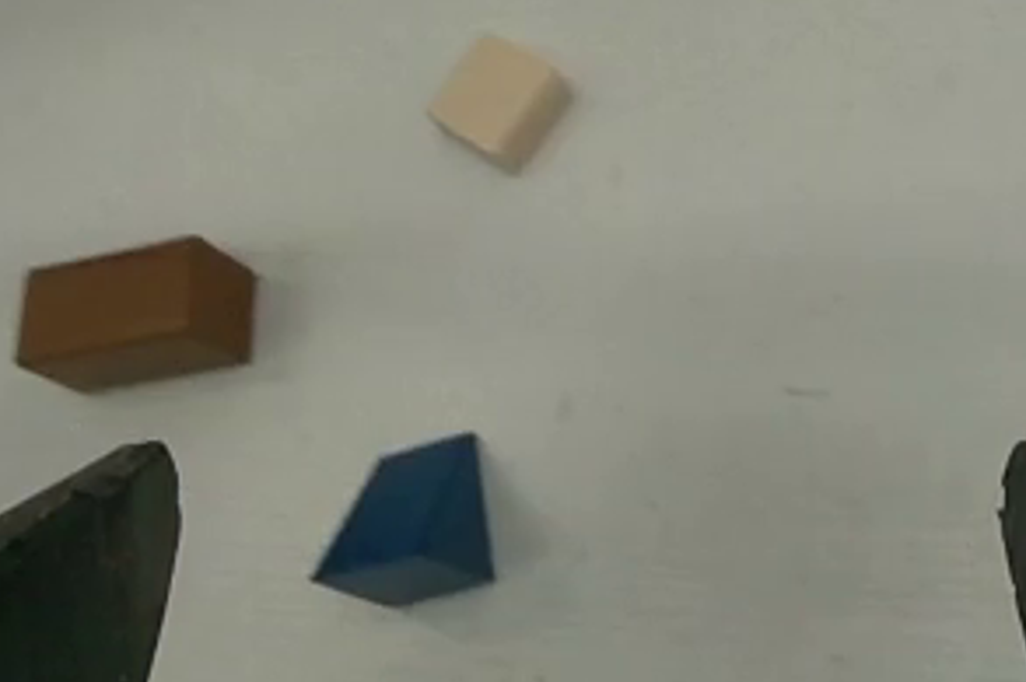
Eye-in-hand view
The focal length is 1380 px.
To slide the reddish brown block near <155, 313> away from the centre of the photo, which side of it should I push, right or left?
right
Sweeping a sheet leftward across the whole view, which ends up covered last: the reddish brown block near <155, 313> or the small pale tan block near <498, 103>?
the reddish brown block
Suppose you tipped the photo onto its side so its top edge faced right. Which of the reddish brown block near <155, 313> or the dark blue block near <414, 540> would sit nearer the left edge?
the dark blue block
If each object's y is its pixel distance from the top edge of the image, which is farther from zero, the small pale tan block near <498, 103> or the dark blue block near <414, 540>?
the dark blue block
